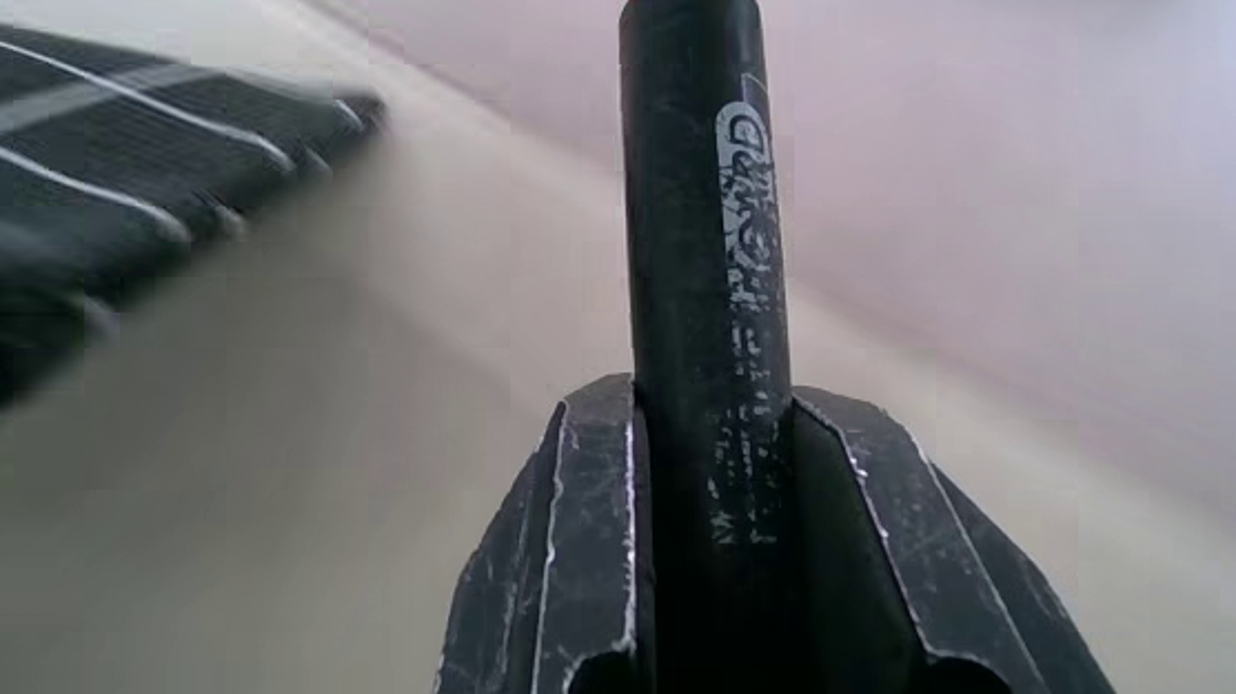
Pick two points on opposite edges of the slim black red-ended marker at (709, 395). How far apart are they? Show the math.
Physical size: about 1.5 cm
Edge pixels: (641, 401), (791, 390)
Apparent size = sqrt((791 - 641)^2 + (401 - 390)^2) = 150 px
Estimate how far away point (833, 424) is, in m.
0.078
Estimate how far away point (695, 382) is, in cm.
8.5
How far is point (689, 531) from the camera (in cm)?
7.9
